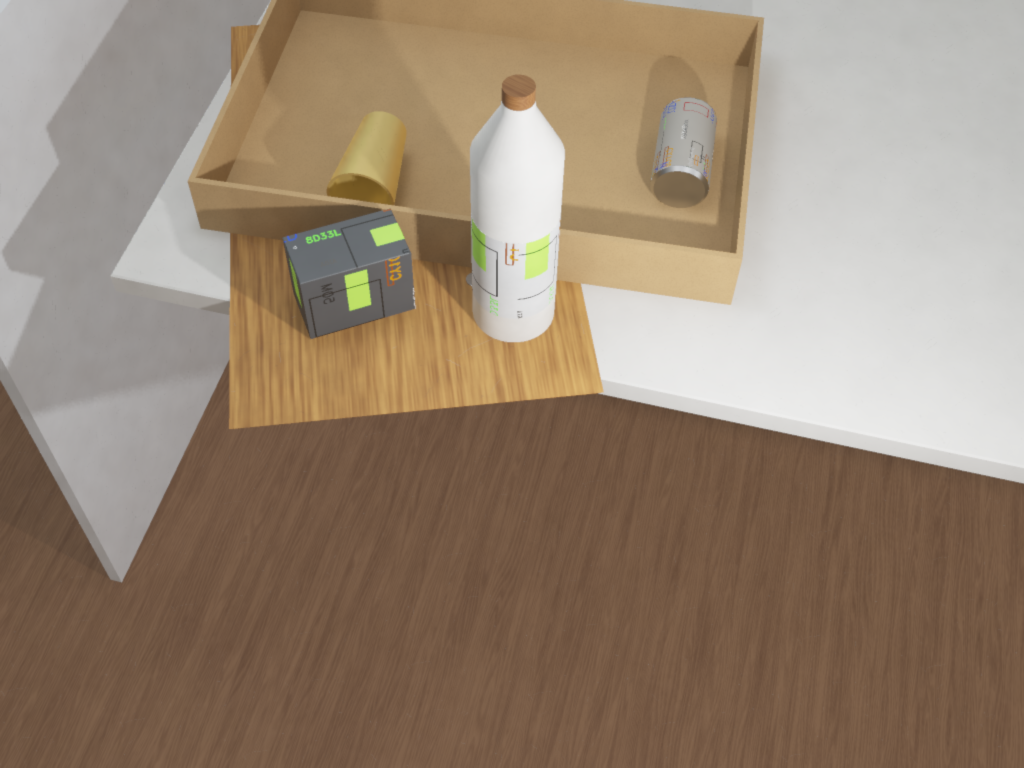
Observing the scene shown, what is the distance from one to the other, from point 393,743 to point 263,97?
38.91 inches

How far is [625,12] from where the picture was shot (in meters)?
1.532

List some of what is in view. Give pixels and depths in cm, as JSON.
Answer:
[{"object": "cup", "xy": [371, 161], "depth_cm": 135.5}, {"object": "box", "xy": [350, 272], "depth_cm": 124.6}]

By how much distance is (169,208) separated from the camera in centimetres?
141.3

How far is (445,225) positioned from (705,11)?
466 millimetres

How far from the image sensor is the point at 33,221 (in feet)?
5.083

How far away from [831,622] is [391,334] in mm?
1063

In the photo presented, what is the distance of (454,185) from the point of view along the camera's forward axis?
4.713 ft

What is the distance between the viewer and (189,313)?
6.856ft

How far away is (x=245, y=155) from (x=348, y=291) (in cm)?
30.0

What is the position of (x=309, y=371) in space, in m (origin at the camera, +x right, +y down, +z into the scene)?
(-0.210, -0.013, 1.281)

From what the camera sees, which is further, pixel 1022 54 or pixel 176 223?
pixel 1022 54

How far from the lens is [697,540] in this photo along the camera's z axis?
210.8 cm

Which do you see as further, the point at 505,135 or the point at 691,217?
the point at 691,217

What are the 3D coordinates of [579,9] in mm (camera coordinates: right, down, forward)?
(84, -468, 1540)

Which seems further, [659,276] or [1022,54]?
[1022,54]

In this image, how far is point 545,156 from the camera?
1116 millimetres

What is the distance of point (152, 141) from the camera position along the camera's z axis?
1823mm
